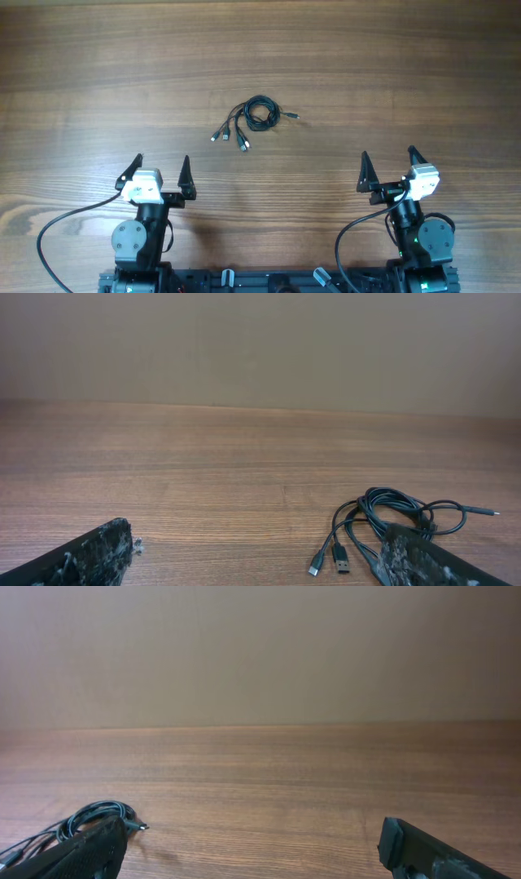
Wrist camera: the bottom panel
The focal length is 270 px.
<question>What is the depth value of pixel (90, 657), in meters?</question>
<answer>Roughly 0.624 m.</answer>
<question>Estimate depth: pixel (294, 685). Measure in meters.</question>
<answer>0.593 m from the camera.</answer>
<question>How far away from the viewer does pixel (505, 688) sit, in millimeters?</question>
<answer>Close to 539 mm.</answer>
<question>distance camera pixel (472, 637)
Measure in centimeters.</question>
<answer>It's 50.4 cm away.</answer>
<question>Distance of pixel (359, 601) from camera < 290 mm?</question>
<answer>No</answer>
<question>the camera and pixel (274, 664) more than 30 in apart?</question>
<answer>No</answer>
